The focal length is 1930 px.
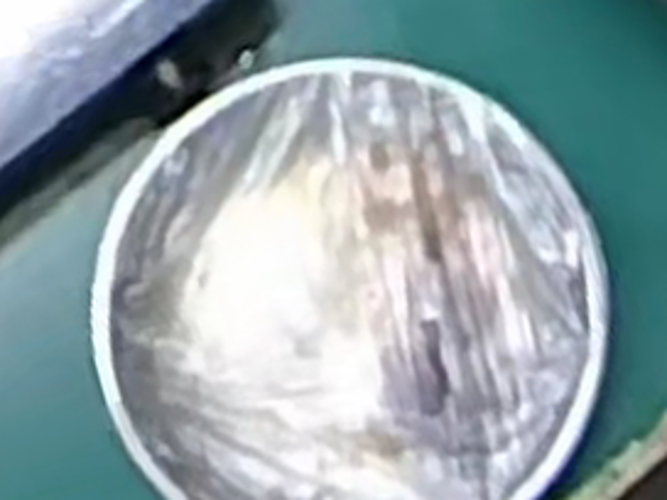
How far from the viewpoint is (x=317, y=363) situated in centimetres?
68.6

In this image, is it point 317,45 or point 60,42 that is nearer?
point 60,42

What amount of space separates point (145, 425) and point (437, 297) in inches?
4.37

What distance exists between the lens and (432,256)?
67.9 centimetres

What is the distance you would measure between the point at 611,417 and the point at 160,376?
0.172 meters

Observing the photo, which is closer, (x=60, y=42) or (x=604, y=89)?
(x=60, y=42)

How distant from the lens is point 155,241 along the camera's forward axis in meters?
0.666

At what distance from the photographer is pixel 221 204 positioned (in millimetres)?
679

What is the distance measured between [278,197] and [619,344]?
141mm

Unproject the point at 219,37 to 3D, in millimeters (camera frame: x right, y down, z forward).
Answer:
(-43, -80, 726)

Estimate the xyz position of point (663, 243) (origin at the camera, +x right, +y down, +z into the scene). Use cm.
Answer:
(12.1, -0.2, 71.8)

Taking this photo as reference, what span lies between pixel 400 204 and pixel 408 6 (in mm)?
82

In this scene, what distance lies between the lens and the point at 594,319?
680 millimetres

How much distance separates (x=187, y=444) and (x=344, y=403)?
0.058 meters

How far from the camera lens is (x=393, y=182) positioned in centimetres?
67.5

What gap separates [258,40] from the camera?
72.4 centimetres

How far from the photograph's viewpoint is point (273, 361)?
687 mm

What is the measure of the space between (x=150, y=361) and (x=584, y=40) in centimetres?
19.9

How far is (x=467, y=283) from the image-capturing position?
68.1cm

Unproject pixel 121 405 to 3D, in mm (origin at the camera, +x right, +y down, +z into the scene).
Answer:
(-73, 53, 664)
